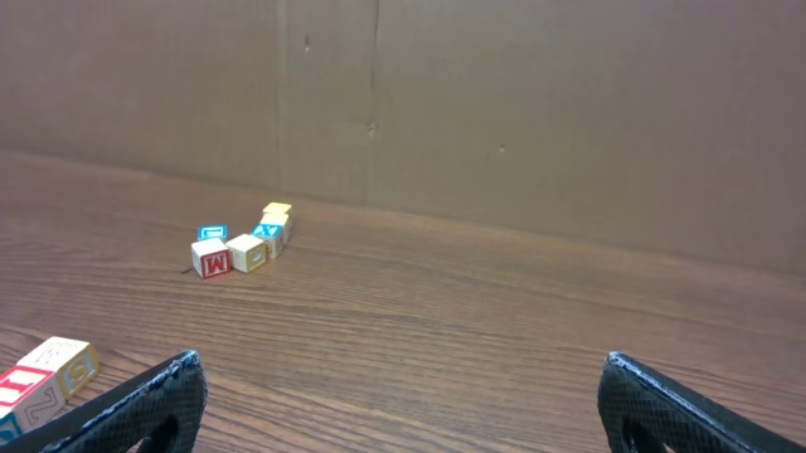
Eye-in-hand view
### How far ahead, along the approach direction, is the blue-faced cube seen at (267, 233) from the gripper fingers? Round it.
Approximately 36 centimeters.

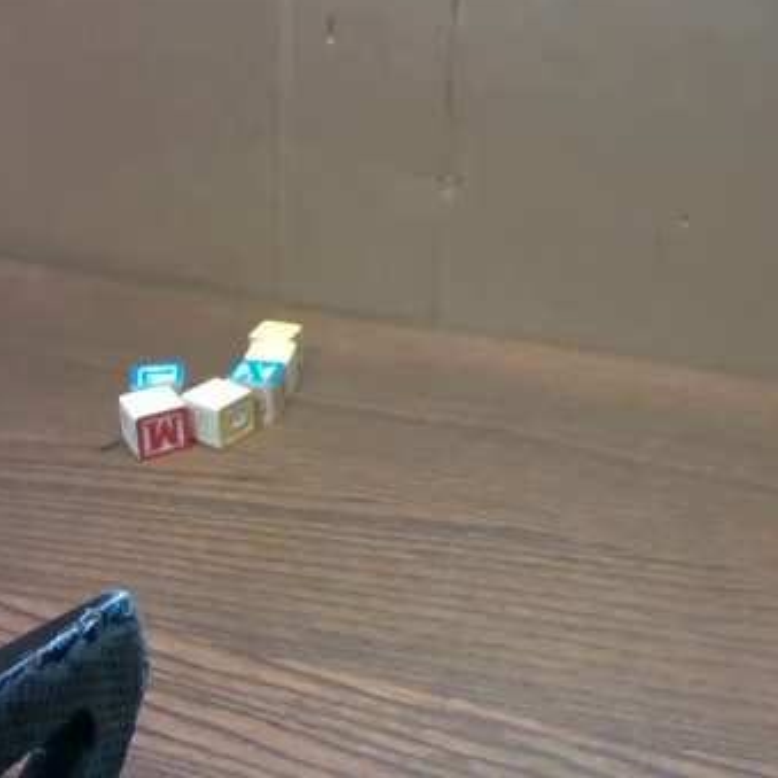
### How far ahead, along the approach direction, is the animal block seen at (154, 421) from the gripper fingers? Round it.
Approximately 31 centimeters.

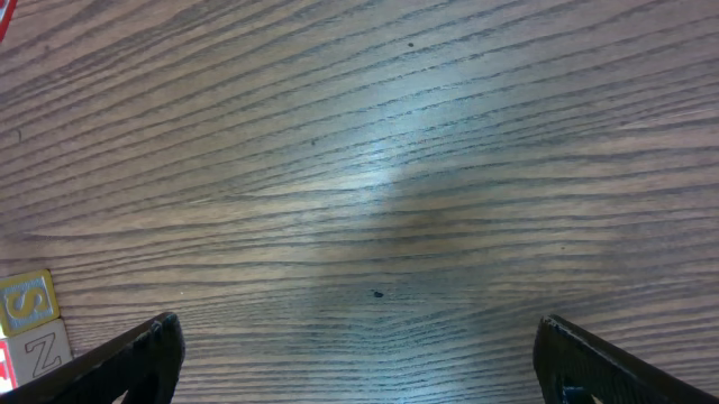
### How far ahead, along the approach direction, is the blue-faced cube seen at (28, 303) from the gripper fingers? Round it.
Approximately 8 centimeters.

